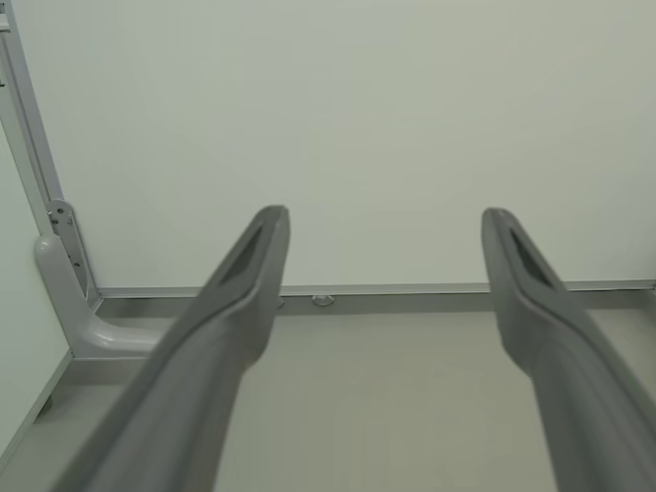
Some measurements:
For point 439,284 and point 361,11, whose distance to the camera is larger?
Answer: point 439,284
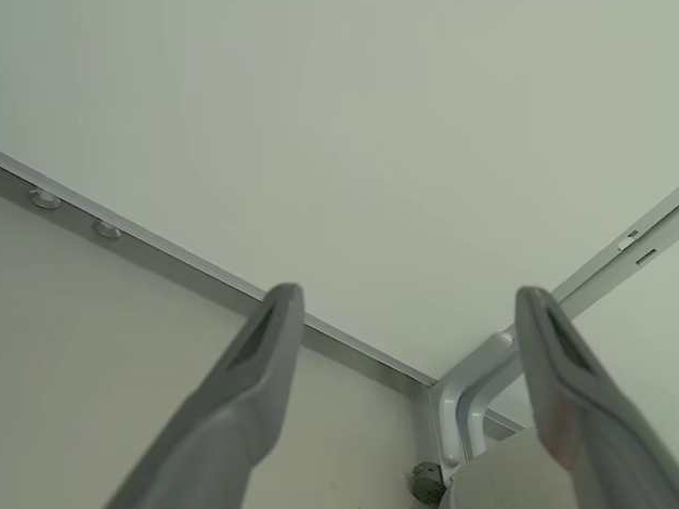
For point 136,354 and point 501,390, whose distance to the camera is larger?
Answer: point 501,390
